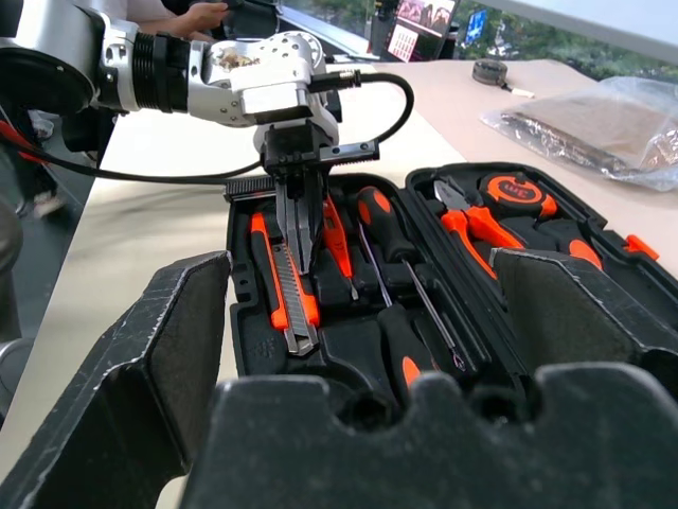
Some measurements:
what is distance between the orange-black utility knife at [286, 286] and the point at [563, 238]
20.5 centimeters

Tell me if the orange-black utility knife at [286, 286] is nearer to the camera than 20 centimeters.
No

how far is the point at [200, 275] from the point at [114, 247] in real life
27.4 centimeters

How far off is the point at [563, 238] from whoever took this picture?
30.9 centimeters

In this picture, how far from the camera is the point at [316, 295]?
26.5 centimeters

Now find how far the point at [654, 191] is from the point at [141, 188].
50.8 centimeters

